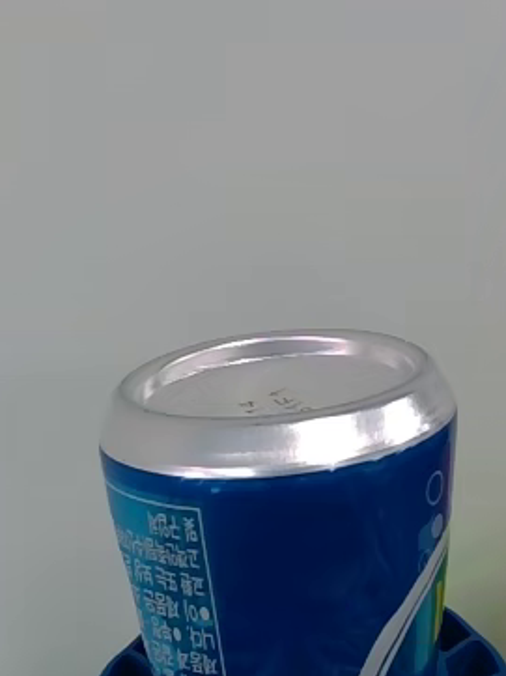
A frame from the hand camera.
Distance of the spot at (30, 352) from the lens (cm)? Depth: 28.0 cm.
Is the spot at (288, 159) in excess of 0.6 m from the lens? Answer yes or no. No
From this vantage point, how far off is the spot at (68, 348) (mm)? That's 283 mm.
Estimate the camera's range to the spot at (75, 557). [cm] 31.0 cm from the camera.
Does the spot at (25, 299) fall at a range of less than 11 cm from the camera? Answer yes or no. No
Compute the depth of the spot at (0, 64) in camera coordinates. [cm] The spot at (0, 64) sits about 25.1 cm away.
